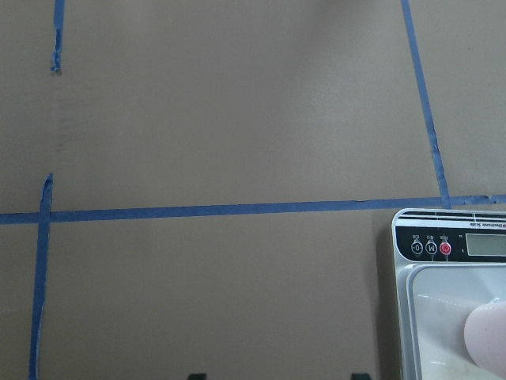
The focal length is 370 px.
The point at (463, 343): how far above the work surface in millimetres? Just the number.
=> 37
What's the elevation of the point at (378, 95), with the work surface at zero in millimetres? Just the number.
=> 0
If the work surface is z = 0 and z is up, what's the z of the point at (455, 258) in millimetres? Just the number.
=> 21
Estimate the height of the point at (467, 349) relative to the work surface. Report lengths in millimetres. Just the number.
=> 42
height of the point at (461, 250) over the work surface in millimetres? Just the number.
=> 21
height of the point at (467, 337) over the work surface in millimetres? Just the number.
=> 46
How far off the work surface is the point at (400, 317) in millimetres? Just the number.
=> 23
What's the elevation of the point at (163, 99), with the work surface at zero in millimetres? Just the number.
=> 0
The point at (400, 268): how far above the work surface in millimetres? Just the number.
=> 20
